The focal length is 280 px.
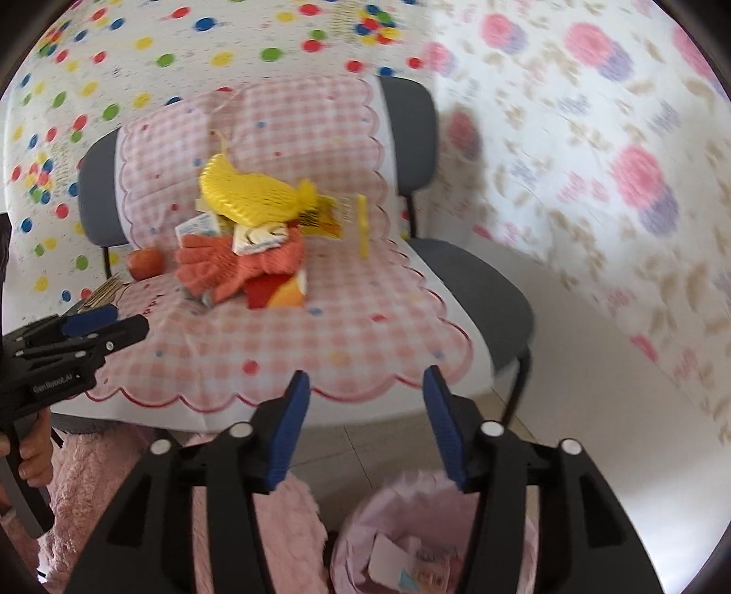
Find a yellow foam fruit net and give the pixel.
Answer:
(249, 194)

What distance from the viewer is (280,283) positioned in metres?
0.340

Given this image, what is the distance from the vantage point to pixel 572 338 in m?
0.483

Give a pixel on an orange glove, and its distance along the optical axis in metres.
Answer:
(219, 270), 0.343 metres

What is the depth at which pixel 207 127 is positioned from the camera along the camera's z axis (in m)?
0.378

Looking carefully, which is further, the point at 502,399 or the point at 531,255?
the point at 502,399

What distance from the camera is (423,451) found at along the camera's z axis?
63.9 centimetres

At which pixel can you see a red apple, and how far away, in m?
[145,263], 0.432 m

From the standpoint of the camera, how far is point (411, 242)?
51.5 centimetres

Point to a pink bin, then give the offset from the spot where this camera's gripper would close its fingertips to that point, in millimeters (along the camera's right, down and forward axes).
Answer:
(411, 497), offset (66, 230, 198)

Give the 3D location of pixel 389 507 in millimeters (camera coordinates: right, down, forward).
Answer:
(34, 272, 314)

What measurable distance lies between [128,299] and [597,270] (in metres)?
0.878

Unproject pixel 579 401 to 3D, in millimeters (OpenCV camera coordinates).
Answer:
(486, 211, 474)

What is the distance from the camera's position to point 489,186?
24.04 inches

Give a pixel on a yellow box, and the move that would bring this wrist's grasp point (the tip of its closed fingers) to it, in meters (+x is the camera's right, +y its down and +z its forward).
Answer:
(362, 224), offset (-0.005, -0.170, 0.307)

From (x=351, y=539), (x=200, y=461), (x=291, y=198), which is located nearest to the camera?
(x=200, y=461)

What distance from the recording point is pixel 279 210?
361 mm

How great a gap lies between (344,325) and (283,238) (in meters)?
0.140

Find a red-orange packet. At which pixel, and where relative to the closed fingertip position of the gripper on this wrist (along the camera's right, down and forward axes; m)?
(278,292), offset (-0.107, -0.056, 0.207)

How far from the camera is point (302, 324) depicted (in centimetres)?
31.0

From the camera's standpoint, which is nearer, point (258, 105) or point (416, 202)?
point (258, 105)

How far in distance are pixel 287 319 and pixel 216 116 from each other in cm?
41.8

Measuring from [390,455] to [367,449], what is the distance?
61mm
